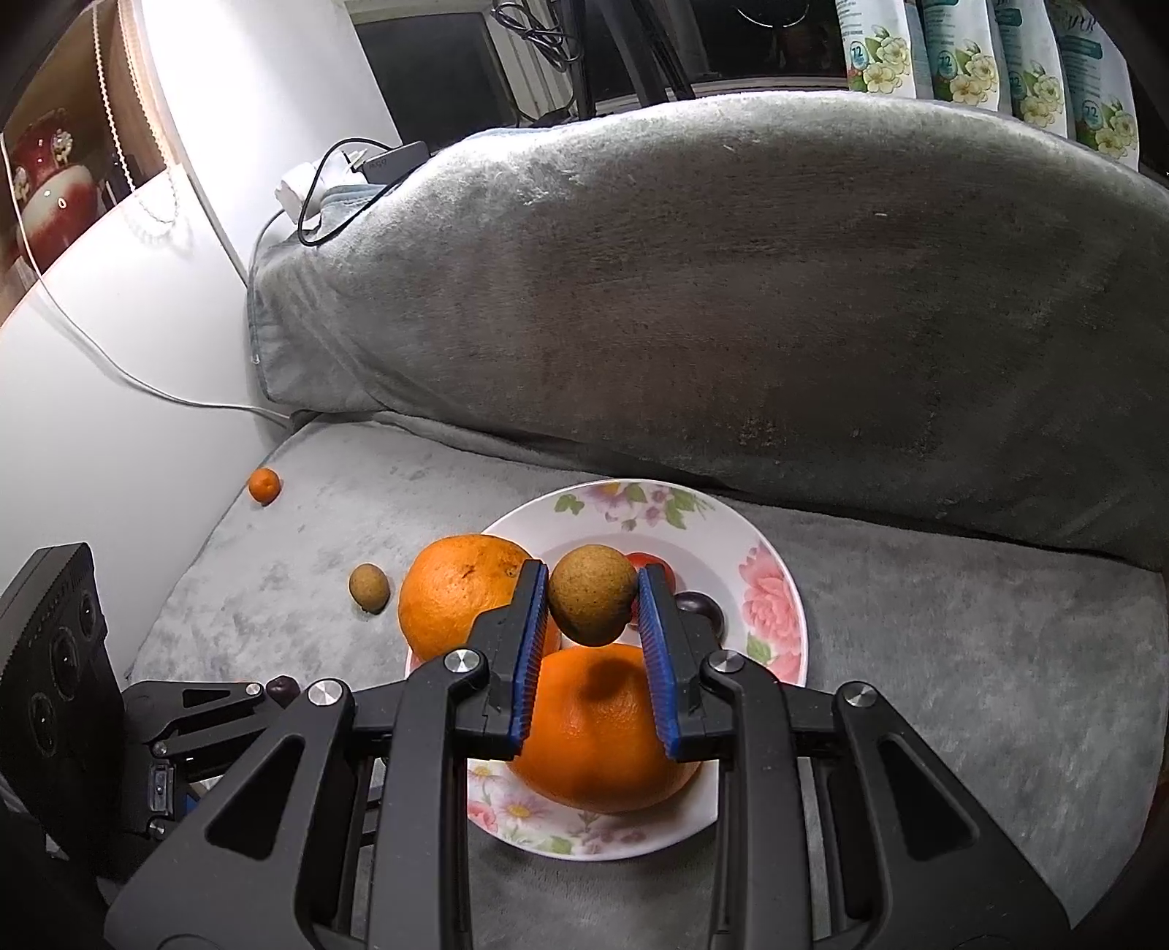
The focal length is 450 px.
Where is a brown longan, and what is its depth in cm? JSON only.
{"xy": [592, 594], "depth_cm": 11.0}
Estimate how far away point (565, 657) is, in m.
0.143
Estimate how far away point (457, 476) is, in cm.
32.2
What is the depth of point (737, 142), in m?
0.118
